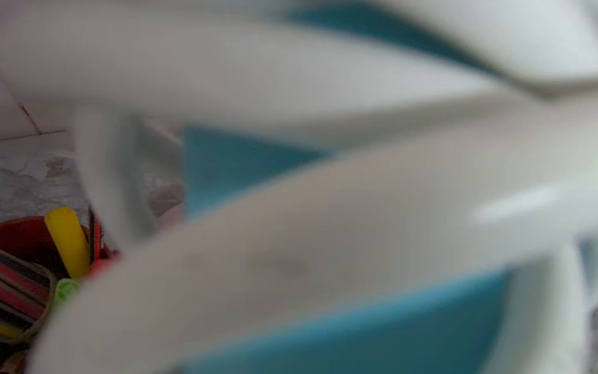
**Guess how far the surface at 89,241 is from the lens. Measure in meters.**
0.244 meters

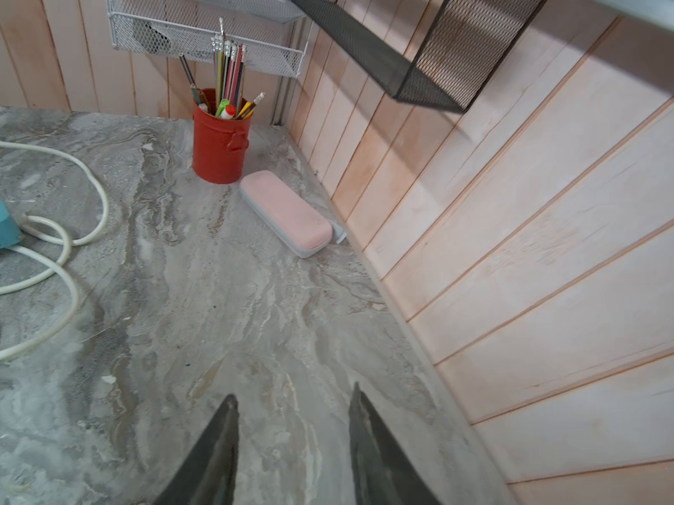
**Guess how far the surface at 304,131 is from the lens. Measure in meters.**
0.664 meters

